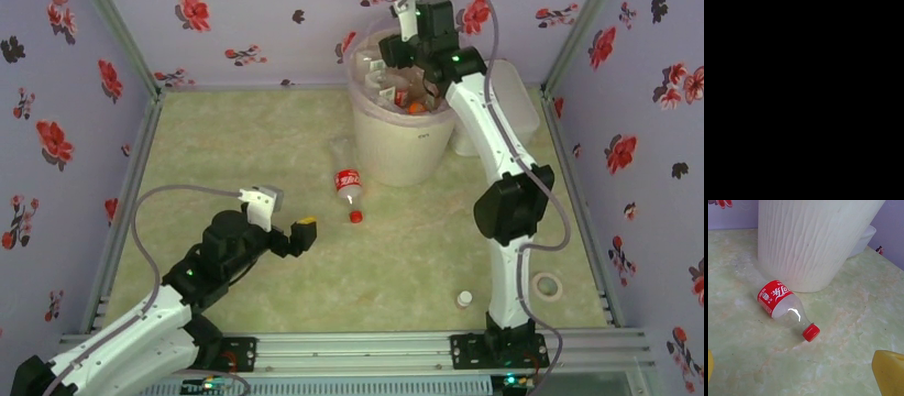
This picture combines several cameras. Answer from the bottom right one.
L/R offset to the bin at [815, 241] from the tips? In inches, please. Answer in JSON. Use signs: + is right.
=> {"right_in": 1.6}
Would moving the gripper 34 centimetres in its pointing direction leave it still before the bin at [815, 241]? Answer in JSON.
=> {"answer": false}
